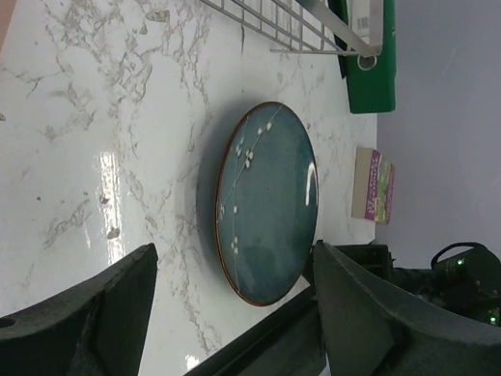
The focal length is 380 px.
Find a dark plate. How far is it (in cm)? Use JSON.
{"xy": [265, 202], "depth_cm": 41.8}
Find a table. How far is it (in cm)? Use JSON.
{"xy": [68, 96], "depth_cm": 23.1}
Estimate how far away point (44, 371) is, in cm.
6.4
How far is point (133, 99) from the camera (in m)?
0.27
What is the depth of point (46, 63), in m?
0.22
